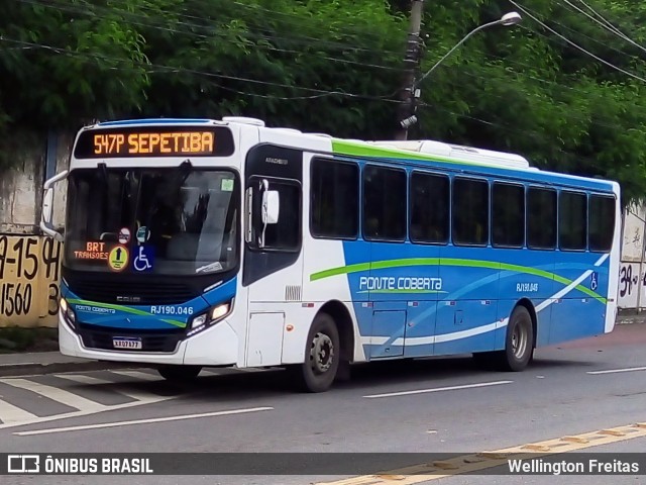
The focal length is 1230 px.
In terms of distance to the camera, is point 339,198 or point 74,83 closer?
point 339,198

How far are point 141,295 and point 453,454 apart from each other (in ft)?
15.5

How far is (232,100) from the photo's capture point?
72.7 feet

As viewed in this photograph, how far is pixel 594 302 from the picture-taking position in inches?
869

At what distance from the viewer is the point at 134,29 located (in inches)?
806

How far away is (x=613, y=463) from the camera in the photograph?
1077 centimetres

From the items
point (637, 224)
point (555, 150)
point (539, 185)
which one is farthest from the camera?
point (637, 224)

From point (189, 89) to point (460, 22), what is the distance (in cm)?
1048

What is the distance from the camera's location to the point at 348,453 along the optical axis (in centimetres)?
1092

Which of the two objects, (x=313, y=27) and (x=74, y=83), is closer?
(x=74, y=83)

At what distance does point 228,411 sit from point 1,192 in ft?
28.8

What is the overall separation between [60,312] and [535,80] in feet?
61.7

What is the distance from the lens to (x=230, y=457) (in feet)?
34.4

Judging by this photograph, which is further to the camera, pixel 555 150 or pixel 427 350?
pixel 555 150

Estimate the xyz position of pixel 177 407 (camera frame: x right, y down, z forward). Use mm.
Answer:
(-1641, 1856, 13828)

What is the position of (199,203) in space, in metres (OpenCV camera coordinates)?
(-1.42, -0.45, 14.16)

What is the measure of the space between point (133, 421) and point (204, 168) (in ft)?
10.6

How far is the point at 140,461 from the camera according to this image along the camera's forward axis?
398 inches

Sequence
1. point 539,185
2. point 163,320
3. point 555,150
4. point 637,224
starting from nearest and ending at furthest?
point 163,320 → point 539,185 → point 555,150 → point 637,224

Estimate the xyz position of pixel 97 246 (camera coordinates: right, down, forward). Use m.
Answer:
(-2.67, 0.04, 14.55)

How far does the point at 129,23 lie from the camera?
20.4 metres

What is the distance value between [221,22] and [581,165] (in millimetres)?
13394

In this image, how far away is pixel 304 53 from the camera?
2364cm
